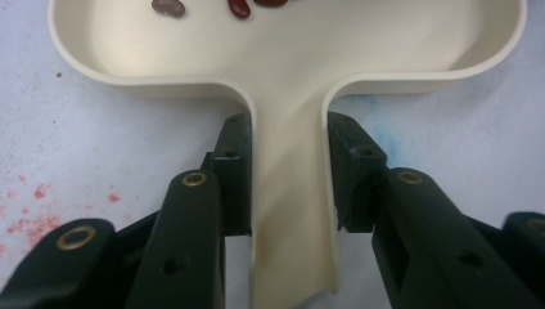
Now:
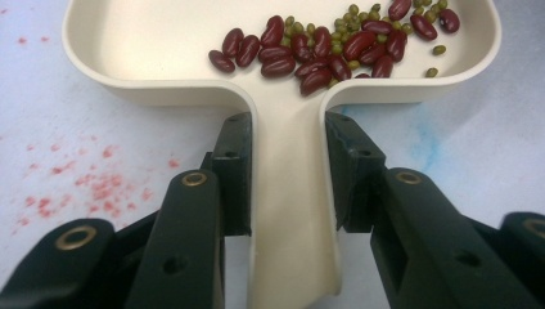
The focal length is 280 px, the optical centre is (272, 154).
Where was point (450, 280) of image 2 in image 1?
on the gripper
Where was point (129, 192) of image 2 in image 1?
hidden
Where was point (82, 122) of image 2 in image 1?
[7, 161]
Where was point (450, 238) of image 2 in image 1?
on the gripper
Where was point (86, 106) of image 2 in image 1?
[9, 141]
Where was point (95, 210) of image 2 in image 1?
hidden
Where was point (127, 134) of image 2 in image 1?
[60, 169]
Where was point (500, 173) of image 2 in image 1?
[463, 170]
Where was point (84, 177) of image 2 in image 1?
[17, 222]
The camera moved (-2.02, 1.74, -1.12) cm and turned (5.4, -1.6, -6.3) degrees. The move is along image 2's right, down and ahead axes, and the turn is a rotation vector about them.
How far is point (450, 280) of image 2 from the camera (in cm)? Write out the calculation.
Match in image 1: it moves with the camera, so can't triangulate
Depth ≈ 4.1 cm
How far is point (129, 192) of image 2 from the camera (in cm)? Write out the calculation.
Match in image 1: hidden, so can't triangulate
Depth ≈ 12.6 cm
